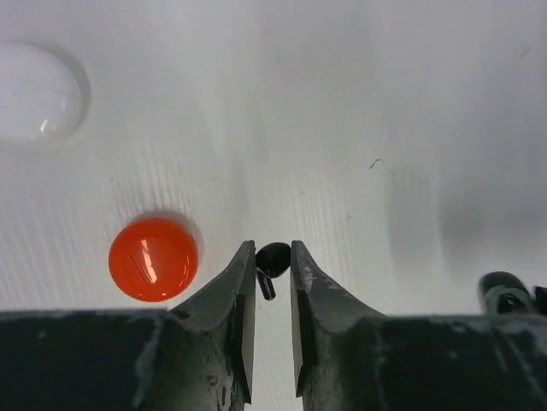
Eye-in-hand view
**depth of the spot at pixel <404, 202>
Report lengths in cm.**
22.3 centimetres

**Which one's further back, the spot at pixel <279, 399> or the spot at pixel <121, 67>?**
the spot at pixel <279, 399>

**Distance of the spot at pixel <113, 150> from the lens? Report lengths in cm.**
18.9 centimetres

**How far does the spot at pixel <147, 212> lie from the point of view of this shot? Report lengths in cm.**
19.8 centimetres

**Which one's nearer, the spot at pixel <58, 148> or the spot at pixel <392, 117>?**
the spot at pixel <58, 148>

